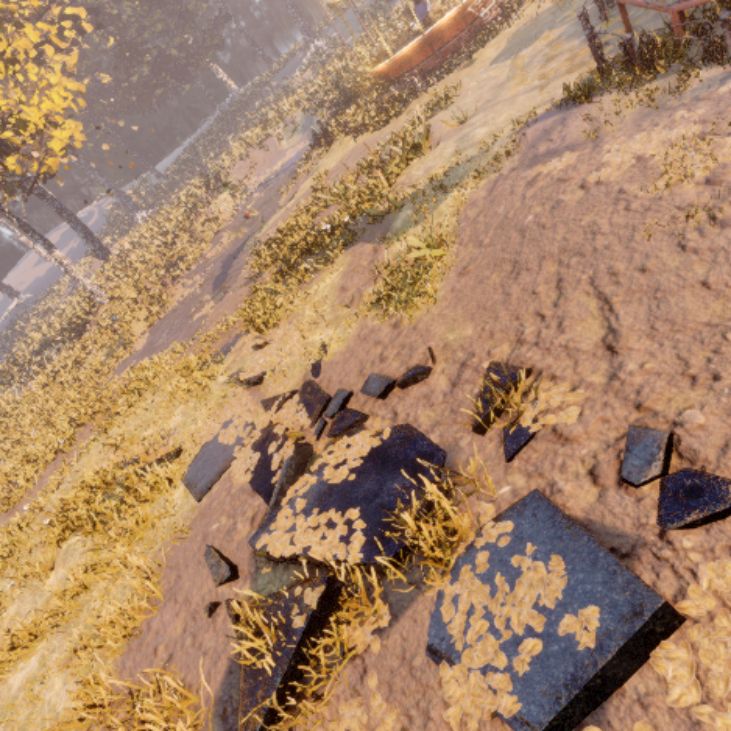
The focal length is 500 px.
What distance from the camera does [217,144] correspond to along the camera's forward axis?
6876cm

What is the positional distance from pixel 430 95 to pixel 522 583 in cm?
1887

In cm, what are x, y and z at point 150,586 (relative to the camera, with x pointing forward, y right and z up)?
(736, -306, -320)

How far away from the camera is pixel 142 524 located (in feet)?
31.1

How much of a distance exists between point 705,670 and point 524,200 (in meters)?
7.35

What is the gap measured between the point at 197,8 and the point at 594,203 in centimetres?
6529

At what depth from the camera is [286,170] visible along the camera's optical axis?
34.3 meters

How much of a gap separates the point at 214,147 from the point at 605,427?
2669 inches

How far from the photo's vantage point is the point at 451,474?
5.58 m

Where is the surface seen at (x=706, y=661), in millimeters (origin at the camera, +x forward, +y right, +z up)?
(2979, 2216, -1919)

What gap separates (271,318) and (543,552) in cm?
974

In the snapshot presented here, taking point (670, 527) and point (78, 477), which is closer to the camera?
point (670, 527)

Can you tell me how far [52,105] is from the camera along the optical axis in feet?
79.7

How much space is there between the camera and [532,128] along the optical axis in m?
10.4

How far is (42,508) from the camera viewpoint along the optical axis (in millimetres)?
12275

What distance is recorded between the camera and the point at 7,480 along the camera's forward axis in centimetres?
1717

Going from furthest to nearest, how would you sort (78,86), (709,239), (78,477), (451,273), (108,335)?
1. (78,86)
2. (108,335)
3. (78,477)
4. (451,273)
5. (709,239)

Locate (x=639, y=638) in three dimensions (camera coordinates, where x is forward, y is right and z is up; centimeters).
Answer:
(320, 189, -187)

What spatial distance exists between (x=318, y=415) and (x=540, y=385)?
387 cm

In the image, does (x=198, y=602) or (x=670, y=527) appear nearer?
(x=670, y=527)

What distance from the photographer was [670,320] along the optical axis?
510 cm

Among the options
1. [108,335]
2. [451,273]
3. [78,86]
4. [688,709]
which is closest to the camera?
[688,709]

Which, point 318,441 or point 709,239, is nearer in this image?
point 709,239
